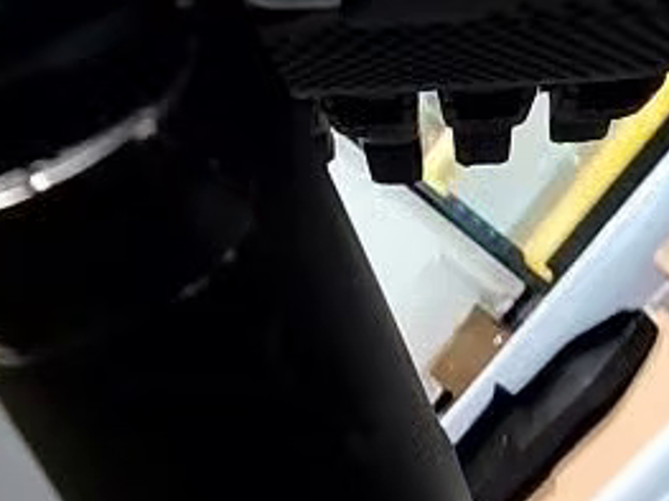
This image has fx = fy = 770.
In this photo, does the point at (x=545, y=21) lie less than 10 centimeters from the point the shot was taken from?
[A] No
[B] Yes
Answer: [B]
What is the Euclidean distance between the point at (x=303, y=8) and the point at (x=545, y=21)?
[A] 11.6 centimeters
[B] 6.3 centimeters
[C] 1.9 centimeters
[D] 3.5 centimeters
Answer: [C]
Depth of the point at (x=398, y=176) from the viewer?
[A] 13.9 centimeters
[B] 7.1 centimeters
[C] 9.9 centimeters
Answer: [A]
